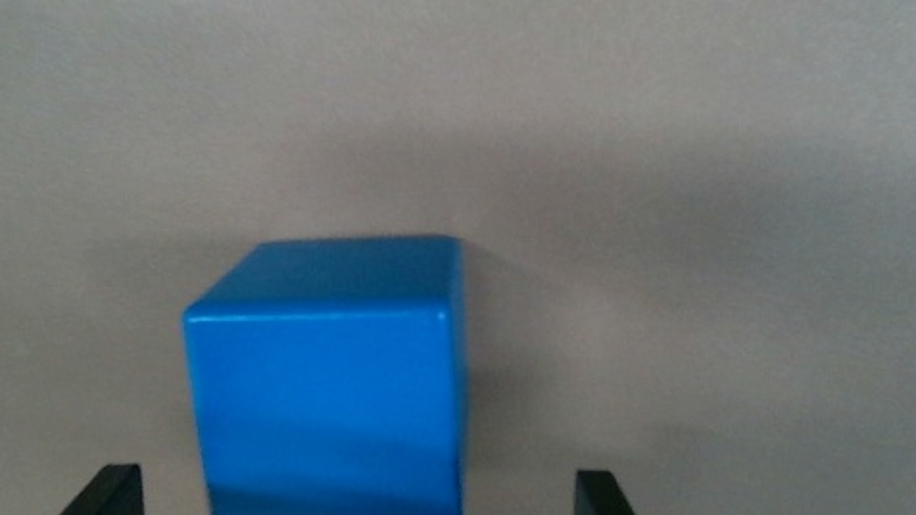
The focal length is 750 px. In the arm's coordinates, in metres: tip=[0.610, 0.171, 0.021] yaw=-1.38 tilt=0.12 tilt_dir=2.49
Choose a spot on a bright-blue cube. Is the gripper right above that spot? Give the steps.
Bright-blue cube: at (335, 389)
Where the gripper would land: (366, 488)
Gap right in the picture ≈ 0.000 m
Gap up in the picture ≈ 0.035 m
Picture right, in the arm's axes = (cos(yaw), sin(yaw)) = (cos(-1.38), sin(-1.38)) = (0.190, -0.982)
Picture up, in the arm's axes = (-sin(yaw), cos(yaw)) = (0.982, 0.190)
Move = gap right × picture right + gap up × picture up = 0.000 × (0.190, -0.982) + 0.035 × (0.982, 0.190) = (0.034, 0.007) m
New position = tip + move = (0.610, 0.171) + (0.034, 0.007) = (0.644, 0.178) m
Distance to move = √(0.034² + 0.007²) = 0.035 m
Lined up (within 0.02 m)? 0.035 ≥ 0.02, so no
